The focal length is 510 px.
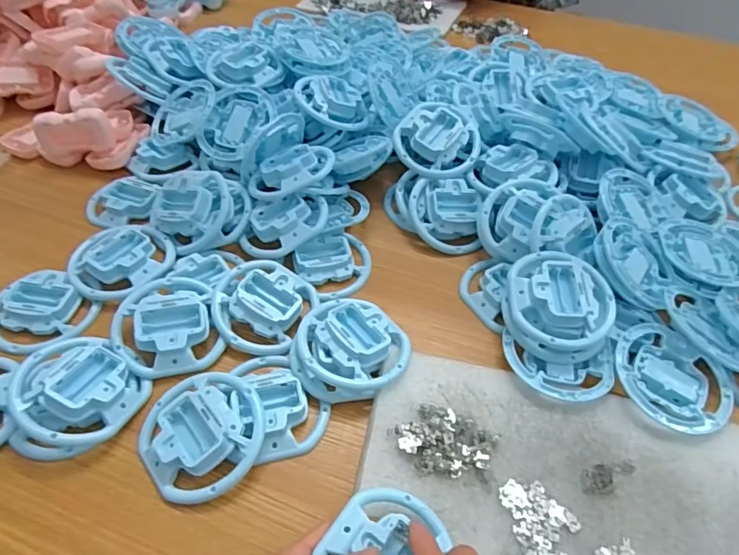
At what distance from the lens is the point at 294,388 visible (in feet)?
1.453

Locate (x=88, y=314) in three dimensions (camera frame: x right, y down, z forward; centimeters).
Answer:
(-27.7, 3.7, 50.2)

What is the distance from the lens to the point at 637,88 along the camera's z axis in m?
0.785

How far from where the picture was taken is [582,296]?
472mm

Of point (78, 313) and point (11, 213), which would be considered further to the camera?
point (11, 213)

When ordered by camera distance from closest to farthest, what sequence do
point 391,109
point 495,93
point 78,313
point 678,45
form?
point 78,313
point 391,109
point 495,93
point 678,45

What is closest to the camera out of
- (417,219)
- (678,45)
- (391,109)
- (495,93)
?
(417,219)

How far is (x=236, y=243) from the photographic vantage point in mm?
566

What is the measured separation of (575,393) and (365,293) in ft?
0.732

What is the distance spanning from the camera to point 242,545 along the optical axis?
14.73 inches

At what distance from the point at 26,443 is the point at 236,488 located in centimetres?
17.7

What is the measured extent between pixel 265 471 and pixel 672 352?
1.278 feet

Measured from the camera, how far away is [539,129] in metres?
0.595

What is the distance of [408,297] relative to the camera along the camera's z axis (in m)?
0.538

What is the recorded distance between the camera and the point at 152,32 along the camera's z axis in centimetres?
75.3

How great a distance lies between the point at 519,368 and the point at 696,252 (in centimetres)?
26.3

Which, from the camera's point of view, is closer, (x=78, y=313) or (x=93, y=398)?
(x=93, y=398)

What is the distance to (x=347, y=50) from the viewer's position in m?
0.738

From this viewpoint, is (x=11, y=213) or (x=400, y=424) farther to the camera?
(x=11, y=213)

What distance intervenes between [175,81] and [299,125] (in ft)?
0.723

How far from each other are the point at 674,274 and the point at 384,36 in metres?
0.535

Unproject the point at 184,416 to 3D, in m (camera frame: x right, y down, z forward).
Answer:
(-0.150, 0.113, 0.413)

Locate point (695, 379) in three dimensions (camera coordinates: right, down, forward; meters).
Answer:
(0.304, 0.096, 0.476)
